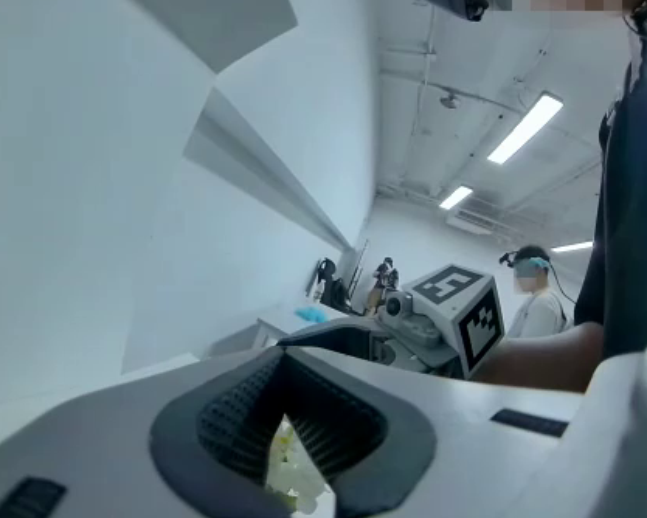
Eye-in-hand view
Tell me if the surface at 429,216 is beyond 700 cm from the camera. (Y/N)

N

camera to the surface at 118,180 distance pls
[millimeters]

282

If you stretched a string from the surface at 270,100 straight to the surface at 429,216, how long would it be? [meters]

5.081

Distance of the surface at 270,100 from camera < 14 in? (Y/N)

N

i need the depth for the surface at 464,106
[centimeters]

220.3

